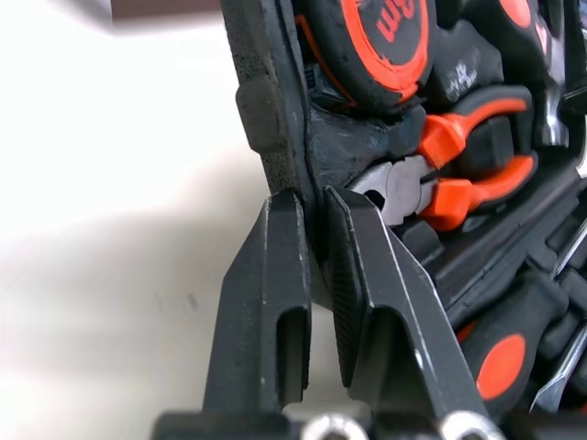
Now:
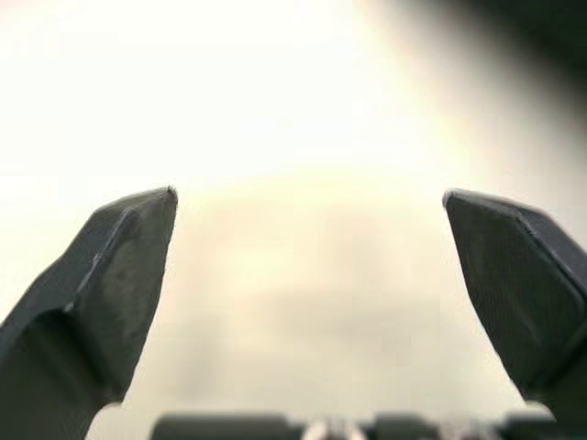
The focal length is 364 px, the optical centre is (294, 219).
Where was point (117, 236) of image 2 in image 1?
on the gripper
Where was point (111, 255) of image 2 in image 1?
on the gripper
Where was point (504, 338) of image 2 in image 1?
on the gripper
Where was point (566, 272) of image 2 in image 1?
on the gripper
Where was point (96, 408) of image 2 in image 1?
on the gripper
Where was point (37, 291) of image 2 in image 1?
on the gripper
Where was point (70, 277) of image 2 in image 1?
on the gripper
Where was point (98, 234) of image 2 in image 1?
on the gripper
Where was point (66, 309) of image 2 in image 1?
on the gripper
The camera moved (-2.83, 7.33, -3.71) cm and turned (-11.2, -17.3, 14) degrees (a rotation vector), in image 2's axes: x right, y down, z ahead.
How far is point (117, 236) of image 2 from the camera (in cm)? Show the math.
Match in image 1: it moves with the camera, so can't triangulate
Depth by eye ≈ 6.4 cm
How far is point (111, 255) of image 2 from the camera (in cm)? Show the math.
Match in image 1: it moves with the camera, so can't triangulate
Depth by eye ≈ 6.2 cm
